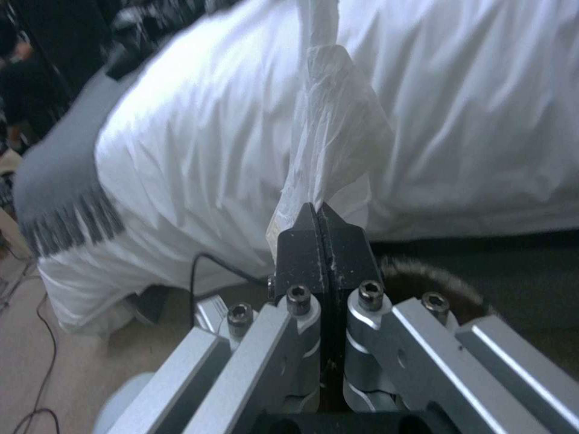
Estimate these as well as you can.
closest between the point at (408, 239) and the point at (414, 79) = the point at (414, 79)
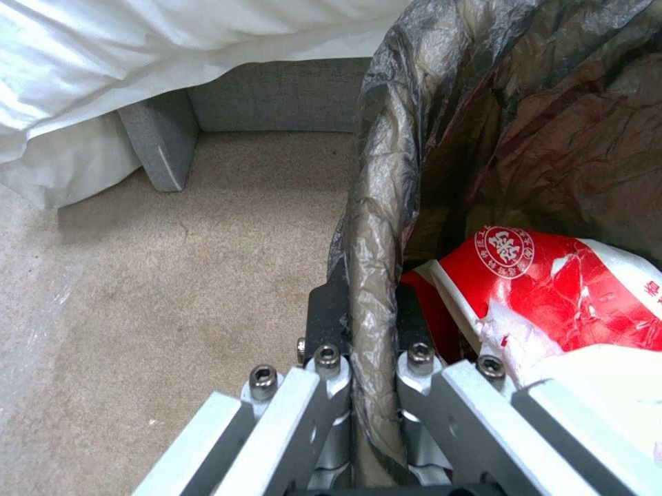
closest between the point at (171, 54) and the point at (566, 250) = the point at (566, 250)
